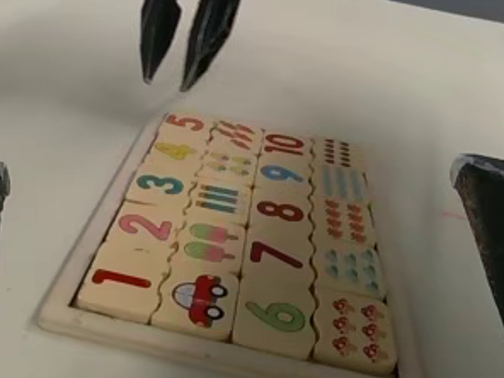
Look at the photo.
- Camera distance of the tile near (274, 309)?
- 26 centimetres
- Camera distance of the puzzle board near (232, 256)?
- 28 centimetres
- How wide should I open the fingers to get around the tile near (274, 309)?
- 3 centimetres
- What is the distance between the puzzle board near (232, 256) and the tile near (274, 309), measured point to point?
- 3 centimetres
